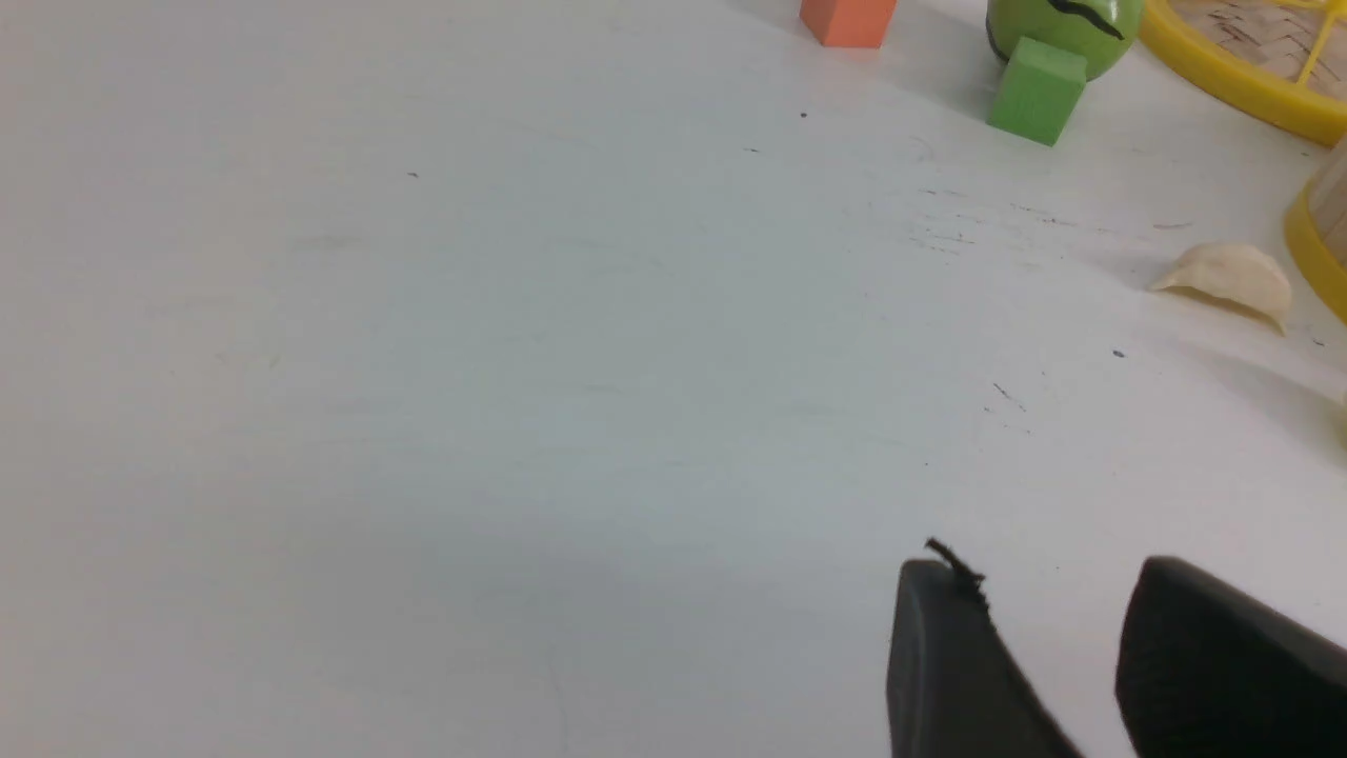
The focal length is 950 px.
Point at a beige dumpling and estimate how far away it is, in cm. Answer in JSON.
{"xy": [1232, 272], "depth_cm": 39.0}
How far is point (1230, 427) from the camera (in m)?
0.34
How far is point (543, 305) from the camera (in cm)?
31.7
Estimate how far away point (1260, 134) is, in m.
0.54
